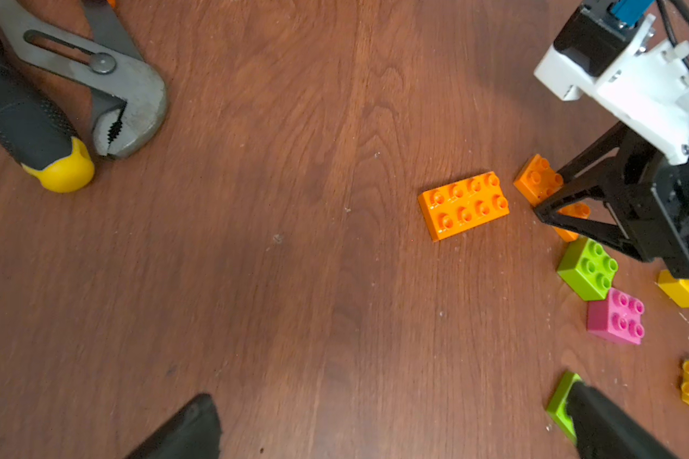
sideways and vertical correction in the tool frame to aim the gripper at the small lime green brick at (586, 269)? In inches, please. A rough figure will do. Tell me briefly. Go 5 in to the right and 3 in down.
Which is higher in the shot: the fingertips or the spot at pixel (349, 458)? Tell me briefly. The fingertips are higher in the shot.
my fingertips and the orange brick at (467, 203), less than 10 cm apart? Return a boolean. False
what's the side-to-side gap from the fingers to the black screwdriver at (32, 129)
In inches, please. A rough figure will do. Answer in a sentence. The side-to-side move that centers the gripper on the black screwdriver at (32, 129) is 6 in to the left.
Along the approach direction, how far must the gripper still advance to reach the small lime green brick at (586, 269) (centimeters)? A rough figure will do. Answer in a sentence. The fingertips would draw level with the small lime green brick at (586, 269) after a forward move of 15 cm.
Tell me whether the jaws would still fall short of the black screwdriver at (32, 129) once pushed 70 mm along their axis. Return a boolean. True
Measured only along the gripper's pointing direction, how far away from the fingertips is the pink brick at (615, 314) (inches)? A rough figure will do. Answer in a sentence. Along where the gripper points, the separation between its tips and the pink brick at (615, 314) is 6 in.
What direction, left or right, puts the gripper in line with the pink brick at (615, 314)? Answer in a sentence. To bring the tool in line with the pink brick at (615, 314), nudge it right.
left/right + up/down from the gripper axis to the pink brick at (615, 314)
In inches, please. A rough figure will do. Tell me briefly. Shift 6 in to the right and 4 in down.
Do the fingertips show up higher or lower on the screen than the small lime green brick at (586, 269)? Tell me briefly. In the image, the fingertips appear lower than the small lime green brick at (586, 269).
